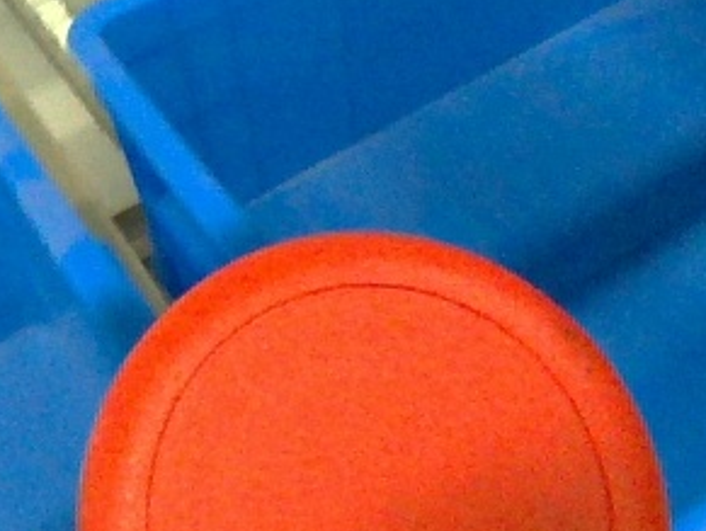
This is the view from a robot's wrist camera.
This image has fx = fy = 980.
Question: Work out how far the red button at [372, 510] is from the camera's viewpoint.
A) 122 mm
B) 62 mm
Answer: B

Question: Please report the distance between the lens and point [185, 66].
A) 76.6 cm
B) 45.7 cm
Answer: B

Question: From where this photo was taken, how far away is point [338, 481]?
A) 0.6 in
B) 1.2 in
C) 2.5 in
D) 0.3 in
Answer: C

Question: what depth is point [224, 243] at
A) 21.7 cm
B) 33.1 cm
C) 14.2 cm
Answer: B

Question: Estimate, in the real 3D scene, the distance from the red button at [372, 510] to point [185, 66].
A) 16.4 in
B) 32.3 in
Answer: A

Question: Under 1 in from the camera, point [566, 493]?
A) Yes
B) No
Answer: B

